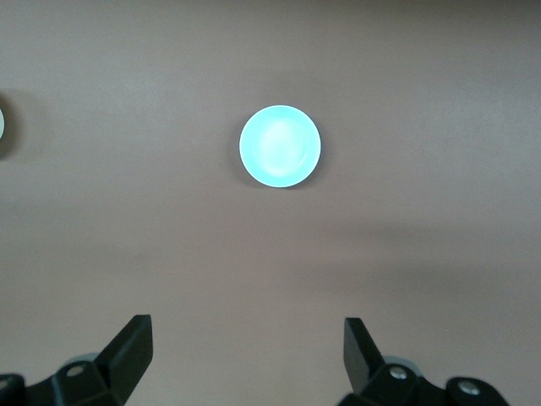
distance camera the spot at (363, 18)
Roughly is fine. 50 cm
In this picture, how far from the camera is the spot at (84, 35)? Roughly is fine. 51 cm
How far is the spot at (15, 112) from where the picture was taken? Roughly is fine. 53 cm
What's the camera's distance to the spot at (319, 28)? Roughly is fine. 50 cm
If I'm looking through this camera, how far away is the spot at (47, 253)? Roughly is fine. 57 cm
From this vantage point, how far off is the spot at (501, 216)? Roughly is fine. 54 cm
What's the camera depth reading for the spot at (364, 382)? Roughly is fine. 11 cm
